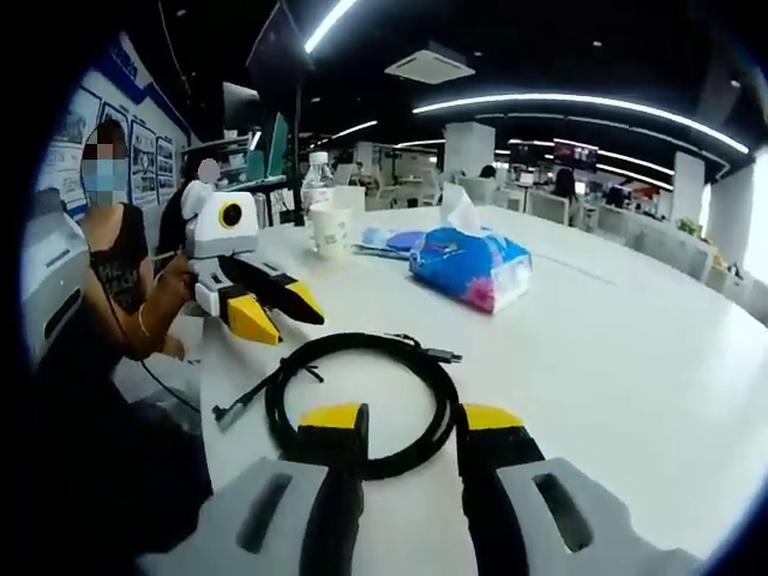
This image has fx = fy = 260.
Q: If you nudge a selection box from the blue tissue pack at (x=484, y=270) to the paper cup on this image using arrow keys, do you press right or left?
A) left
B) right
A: A
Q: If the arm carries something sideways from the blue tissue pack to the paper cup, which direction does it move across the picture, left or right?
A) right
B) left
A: B
